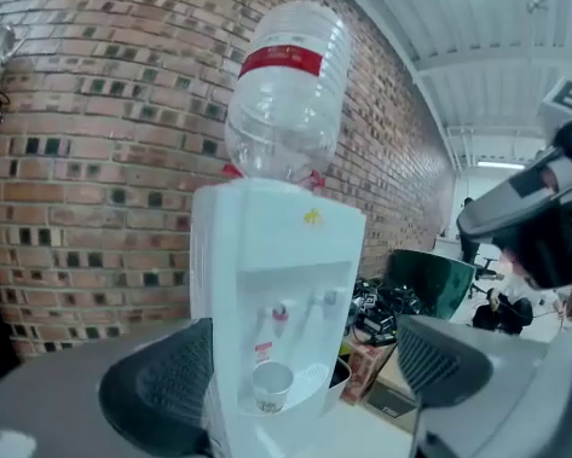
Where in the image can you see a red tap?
<281, 316>

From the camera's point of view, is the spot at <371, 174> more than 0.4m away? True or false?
True

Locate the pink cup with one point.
Not visible

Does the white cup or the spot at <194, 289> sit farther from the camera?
The spot at <194, 289>

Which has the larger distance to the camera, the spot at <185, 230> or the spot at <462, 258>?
The spot at <462, 258>

